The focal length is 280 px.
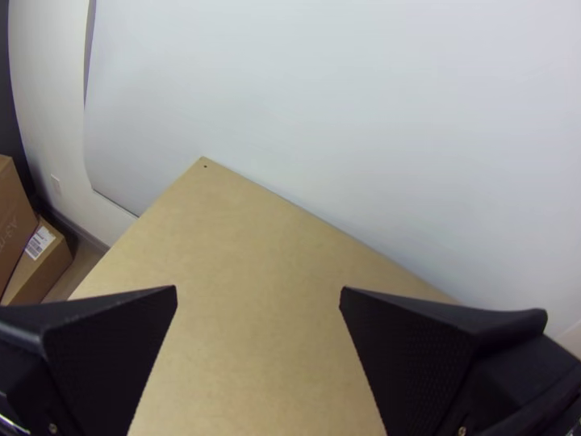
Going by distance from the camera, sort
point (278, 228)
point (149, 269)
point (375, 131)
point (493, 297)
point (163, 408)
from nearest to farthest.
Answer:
point (163, 408), point (149, 269), point (375, 131), point (278, 228), point (493, 297)

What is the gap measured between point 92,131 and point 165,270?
0.557 meters

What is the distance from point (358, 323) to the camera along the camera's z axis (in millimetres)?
94

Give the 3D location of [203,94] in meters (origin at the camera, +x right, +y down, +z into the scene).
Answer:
(-0.165, -0.246, 0.492)

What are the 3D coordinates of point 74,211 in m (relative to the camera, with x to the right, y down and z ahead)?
(-0.959, -0.031, 0.977)

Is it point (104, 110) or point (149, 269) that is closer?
point (149, 269)

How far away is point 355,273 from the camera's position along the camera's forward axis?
547mm

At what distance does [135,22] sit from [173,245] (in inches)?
18.66

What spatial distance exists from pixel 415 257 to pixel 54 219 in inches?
63.81

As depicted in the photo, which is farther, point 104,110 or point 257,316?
point 104,110

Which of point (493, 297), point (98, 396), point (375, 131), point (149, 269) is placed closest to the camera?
point (98, 396)

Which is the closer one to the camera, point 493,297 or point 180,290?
point 180,290

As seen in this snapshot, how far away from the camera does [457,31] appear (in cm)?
30.4

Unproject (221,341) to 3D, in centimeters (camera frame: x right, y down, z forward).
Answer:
(-9.3, 17.4, 35.6)

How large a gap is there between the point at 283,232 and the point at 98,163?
629 millimetres

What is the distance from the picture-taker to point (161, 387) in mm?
278

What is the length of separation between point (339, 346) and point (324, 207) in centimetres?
29.1

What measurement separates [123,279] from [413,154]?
52.4 centimetres

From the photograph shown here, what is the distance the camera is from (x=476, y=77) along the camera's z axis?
34.1cm

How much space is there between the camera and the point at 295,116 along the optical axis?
1.587 feet

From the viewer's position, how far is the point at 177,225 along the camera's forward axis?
1.472 ft

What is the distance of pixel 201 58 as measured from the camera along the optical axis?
0.444 m

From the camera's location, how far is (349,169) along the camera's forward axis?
52.4cm
